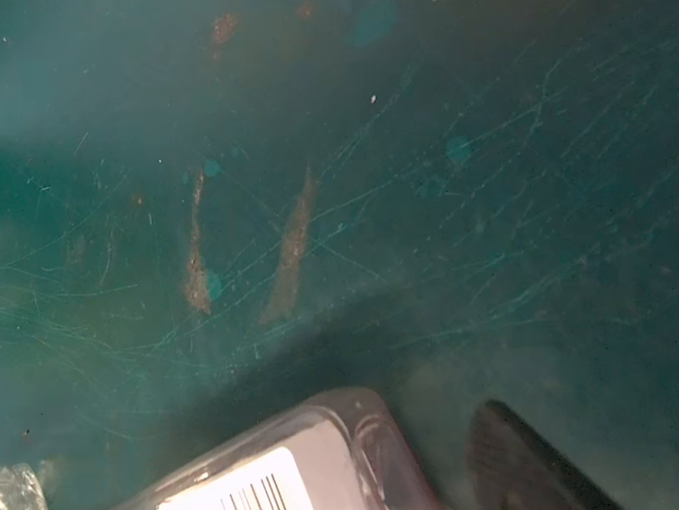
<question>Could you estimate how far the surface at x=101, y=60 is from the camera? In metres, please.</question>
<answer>That's 0.244 m.</answer>
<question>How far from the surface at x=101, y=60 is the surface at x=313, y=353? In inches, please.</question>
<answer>Estimated: 7.0 in.</answer>
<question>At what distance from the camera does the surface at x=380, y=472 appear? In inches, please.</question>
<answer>6.6 in from the camera.</answer>
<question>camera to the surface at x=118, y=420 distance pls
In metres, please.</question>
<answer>Around 0.234 m.</answer>
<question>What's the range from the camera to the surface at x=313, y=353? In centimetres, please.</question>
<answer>Estimated at 19.8 cm.</answer>
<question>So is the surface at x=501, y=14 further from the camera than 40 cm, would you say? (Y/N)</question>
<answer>N.</answer>
